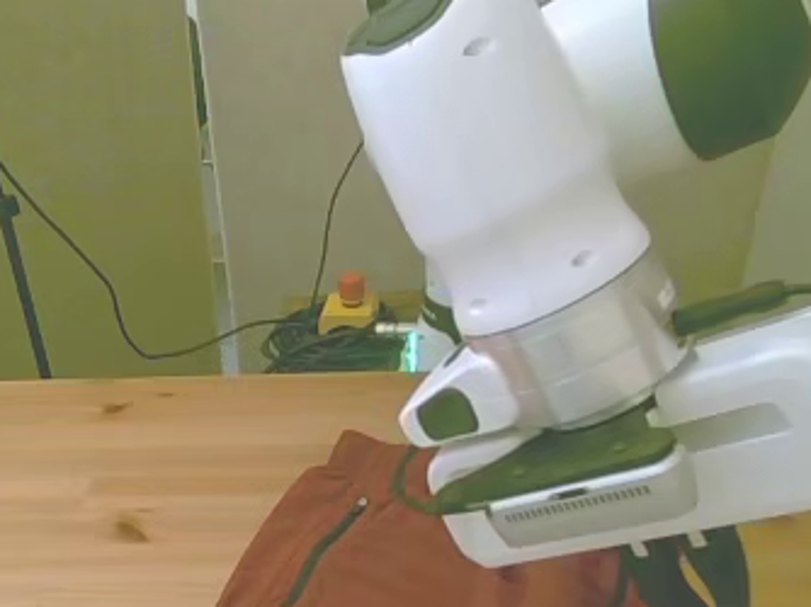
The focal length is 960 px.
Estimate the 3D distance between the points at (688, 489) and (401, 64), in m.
0.211
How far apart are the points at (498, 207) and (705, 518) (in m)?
0.165
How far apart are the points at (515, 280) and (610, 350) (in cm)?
4.6
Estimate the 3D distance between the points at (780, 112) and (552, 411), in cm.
16.1
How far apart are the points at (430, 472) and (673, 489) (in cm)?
11.1
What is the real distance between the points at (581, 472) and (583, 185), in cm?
13.2
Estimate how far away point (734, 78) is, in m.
0.386
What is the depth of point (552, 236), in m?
0.362
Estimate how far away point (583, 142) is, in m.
0.359
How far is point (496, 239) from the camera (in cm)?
36.4
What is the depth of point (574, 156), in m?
0.356
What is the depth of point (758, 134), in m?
0.409
